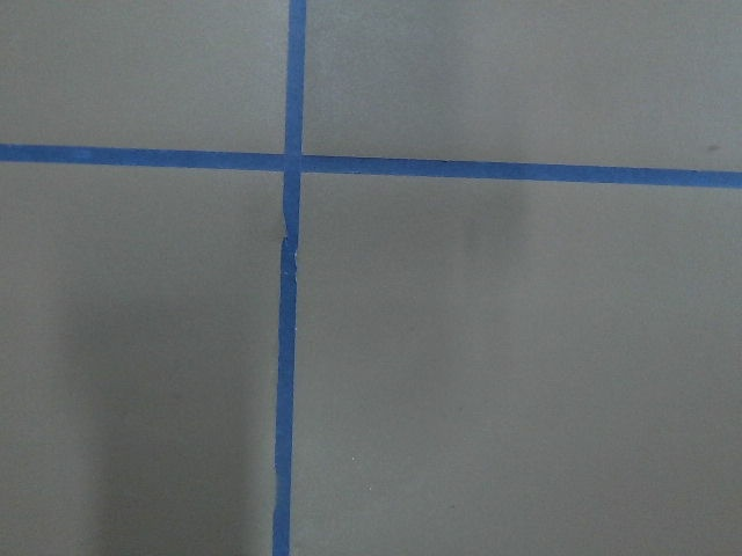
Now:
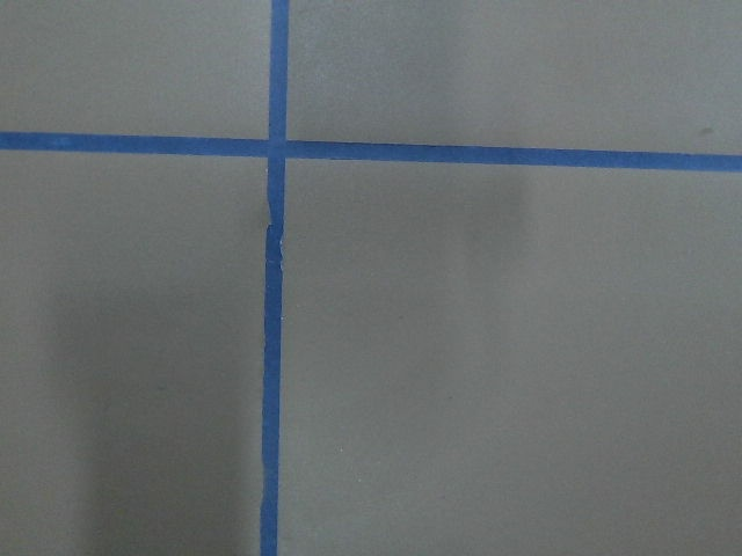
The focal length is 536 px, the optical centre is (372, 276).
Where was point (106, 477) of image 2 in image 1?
[121, 484]
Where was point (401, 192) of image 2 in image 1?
[413, 206]
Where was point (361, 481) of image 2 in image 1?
[371, 489]
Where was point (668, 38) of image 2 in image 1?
[675, 58]
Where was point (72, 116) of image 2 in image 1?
[93, 130]
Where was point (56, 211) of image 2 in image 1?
[76, 222]
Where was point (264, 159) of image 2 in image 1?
[281, 173]
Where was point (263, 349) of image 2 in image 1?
[277, 358]
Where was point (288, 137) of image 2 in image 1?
[303, 152]
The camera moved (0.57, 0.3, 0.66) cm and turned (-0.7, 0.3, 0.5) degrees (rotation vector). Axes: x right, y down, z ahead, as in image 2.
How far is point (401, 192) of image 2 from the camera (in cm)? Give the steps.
Match in image 1: (413, 206)
Lens distortion: small
Corrected for the turn = (413, 206) rotated by (0.7, -0.3, -0.5) degrees = (410, 199)
Parallax in x = 410 − 401 = 9 px, too small to triangulate
Estimated depth ≈ 31.4 cm
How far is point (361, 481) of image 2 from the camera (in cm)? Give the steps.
Match in image 1: (371, 489)
Lens distortion: small
Corrected for the turn = (371, 489) rotated by (0.7, -0.3, -0.5) degrees = (370, 481)
Parallax in x = 370 − 361 = 9 px, too small to triangulate
Estimated depth ≈ 31.5 cm
